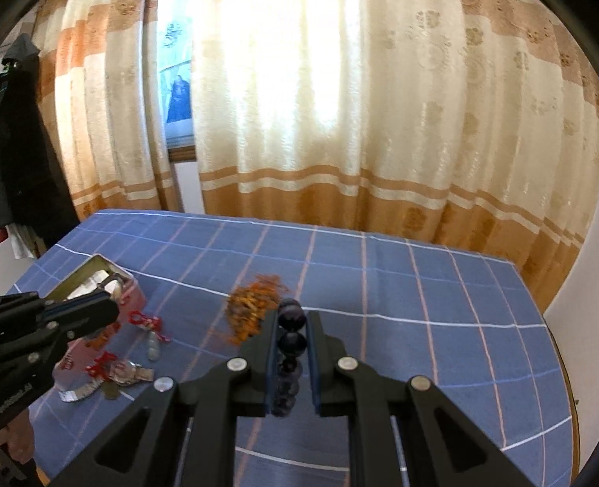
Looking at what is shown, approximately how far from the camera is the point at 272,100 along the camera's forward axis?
2.021 feet

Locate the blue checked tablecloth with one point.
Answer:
(414, 304)

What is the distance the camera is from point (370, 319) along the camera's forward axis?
0.923ft

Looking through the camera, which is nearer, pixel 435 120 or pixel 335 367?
pixel 335 367

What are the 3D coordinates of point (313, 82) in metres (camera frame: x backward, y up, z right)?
(-0.601, 0.483, 0.048)

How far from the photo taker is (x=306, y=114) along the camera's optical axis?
2.138 feet

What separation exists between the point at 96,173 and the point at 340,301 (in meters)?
1.187

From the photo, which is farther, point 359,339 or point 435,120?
point 435,120

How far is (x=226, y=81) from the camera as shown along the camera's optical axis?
623 mm

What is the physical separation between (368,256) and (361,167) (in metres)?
0.416

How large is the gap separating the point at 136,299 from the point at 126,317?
0.098 feet

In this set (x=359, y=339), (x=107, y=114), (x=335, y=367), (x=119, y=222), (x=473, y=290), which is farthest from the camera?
(x=107, y=114)

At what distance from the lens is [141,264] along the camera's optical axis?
35.9 centimetres

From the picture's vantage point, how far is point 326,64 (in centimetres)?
56.1

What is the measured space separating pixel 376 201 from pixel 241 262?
1.734 ft

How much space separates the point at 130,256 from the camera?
379mm

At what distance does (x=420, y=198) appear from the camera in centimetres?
68.7

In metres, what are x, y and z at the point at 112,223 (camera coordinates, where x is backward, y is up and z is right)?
(-0.490, 0.062, -0.490)
